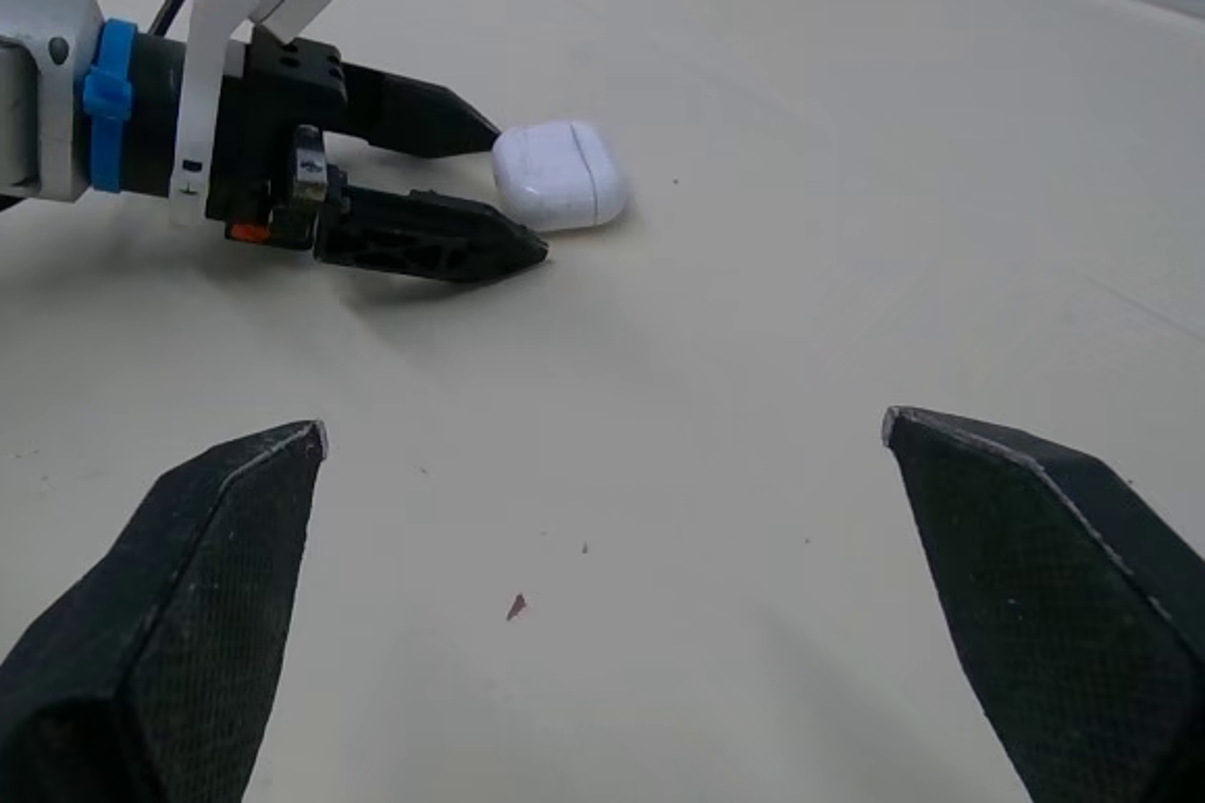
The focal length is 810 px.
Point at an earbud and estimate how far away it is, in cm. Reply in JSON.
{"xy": [560, 175], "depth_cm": 28.8}
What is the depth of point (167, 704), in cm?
6.1
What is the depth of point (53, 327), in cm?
26.1
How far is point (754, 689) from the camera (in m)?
0.176
